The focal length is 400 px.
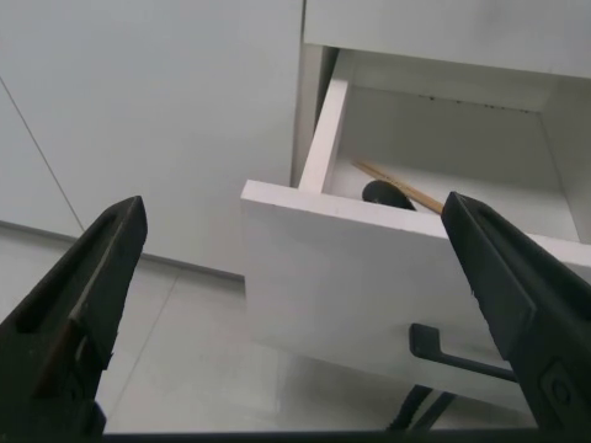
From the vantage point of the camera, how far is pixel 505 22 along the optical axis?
0.360 metres

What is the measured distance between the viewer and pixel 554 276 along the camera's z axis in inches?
3.69

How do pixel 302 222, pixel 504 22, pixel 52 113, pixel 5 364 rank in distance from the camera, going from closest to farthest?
pixel 5 364, pixel 302 222, pixel 504 22, pixel 52 113

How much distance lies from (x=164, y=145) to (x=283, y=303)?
0.310 metres

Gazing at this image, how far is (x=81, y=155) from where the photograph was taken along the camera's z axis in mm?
586

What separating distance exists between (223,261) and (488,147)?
0.461 metres

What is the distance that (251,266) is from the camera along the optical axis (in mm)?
308

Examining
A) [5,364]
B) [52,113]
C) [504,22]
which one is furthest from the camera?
[52,113]

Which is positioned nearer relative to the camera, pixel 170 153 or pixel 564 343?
pixel 564 343

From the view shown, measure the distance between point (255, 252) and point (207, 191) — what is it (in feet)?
1.052

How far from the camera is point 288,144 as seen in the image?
0.497 m

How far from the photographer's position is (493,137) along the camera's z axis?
2.034ft

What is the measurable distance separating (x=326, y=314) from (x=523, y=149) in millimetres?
442

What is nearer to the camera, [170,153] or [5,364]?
[5,364]

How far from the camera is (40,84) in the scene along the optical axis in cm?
50.0

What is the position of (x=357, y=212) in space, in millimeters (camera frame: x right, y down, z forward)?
(37, -5, 247)

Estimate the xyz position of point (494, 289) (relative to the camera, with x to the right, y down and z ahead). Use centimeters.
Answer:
(5.0, 1.7, 10.4)

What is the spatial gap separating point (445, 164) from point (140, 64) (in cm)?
42.0

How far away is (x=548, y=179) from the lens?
568mm

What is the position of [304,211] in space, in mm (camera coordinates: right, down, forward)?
(5, -6, 246)

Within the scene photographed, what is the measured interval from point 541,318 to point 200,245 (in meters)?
0.645

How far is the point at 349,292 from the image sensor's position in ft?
1.022

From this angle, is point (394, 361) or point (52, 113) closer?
point (394, 361)
